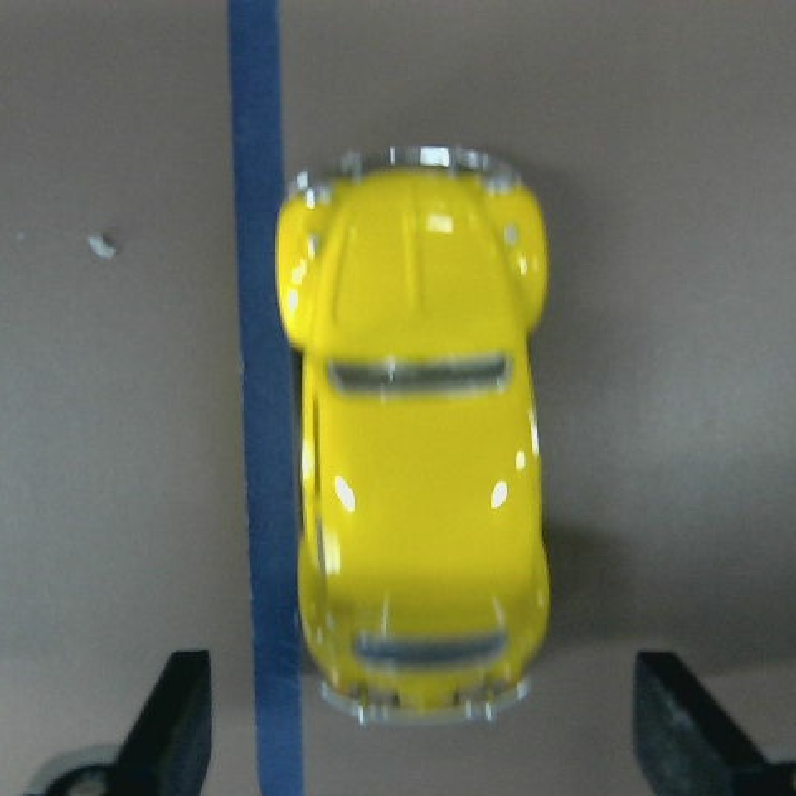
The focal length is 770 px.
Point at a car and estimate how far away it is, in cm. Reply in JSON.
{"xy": [412, 247], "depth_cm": 12.8}
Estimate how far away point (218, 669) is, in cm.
16.8
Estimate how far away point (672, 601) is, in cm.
16.5
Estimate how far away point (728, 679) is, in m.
0.167
